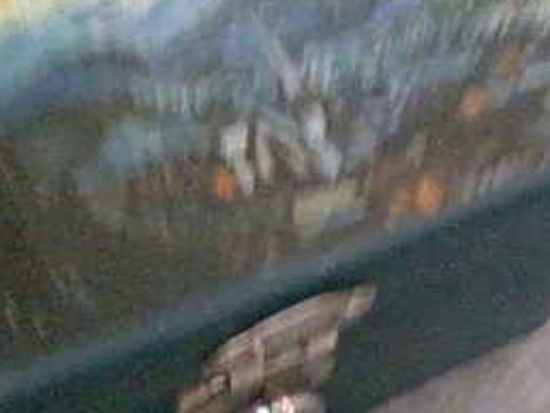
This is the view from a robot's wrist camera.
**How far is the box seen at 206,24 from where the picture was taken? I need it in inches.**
Around 4.3 in.

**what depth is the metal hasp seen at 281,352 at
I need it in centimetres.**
The camera is 10.2 cm from the metal hasp seen at 281,352.

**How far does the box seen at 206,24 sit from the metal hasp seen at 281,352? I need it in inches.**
It comes to 1.7 in.

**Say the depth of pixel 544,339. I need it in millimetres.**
It's roughly 176 mm from the lens.

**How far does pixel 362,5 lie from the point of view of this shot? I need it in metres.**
0.116 m.

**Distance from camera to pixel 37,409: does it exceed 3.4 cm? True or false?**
True

